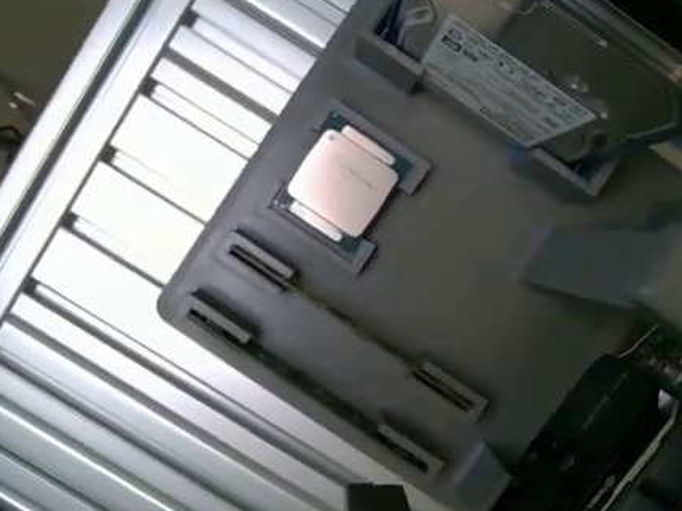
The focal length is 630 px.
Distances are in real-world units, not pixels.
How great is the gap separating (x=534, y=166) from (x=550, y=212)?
1.38 inches

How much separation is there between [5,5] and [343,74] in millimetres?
1152

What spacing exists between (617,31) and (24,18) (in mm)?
1280

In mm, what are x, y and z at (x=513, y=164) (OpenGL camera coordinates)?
(84, 44, -308)

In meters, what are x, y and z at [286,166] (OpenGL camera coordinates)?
(-0.027, 0.044, -0.310)

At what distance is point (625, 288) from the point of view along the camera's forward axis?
0.634 feet

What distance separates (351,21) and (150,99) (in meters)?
0.11

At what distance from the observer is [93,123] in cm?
31.6

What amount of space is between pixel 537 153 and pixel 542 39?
0.304 ft

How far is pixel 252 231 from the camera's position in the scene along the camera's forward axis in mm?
311

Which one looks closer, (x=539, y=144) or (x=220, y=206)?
(x=539, y=144)

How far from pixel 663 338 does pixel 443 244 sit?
0.11 m

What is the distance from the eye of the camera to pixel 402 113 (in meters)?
0.31

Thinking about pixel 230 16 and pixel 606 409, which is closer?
pixel 606 409

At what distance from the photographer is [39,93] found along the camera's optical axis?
3.866 ft

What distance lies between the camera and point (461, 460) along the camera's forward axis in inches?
12.51

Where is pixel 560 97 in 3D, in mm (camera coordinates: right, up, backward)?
(76, 55, -221)

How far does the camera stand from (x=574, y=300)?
31.7cm

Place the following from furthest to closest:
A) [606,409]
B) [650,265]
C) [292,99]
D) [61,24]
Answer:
[61,24], [292,99], [606,409], [650,265]

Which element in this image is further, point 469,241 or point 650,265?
point 469,241

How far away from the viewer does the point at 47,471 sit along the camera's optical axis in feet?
1.06

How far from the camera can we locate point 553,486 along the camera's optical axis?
0.869ft

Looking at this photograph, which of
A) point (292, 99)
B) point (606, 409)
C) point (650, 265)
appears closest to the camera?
point (650, 265)
